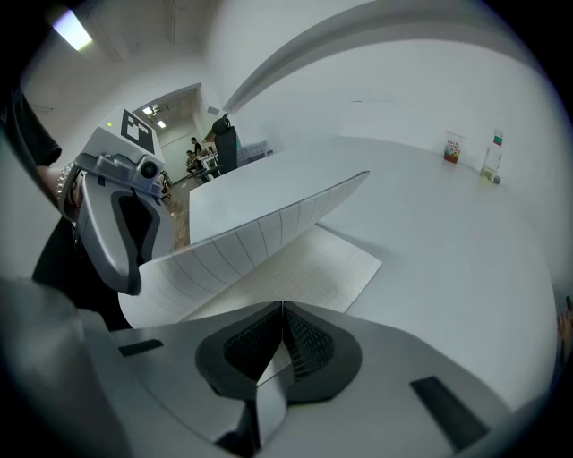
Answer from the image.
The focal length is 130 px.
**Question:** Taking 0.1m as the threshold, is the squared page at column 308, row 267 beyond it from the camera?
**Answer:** yes

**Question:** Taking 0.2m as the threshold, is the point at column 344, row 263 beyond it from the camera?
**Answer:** no

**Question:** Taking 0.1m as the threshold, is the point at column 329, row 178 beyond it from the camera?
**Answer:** yes

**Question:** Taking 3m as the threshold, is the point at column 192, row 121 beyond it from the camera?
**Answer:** yes

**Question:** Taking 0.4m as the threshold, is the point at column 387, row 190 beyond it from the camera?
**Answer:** no

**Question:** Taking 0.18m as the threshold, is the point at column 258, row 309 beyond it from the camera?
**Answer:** no

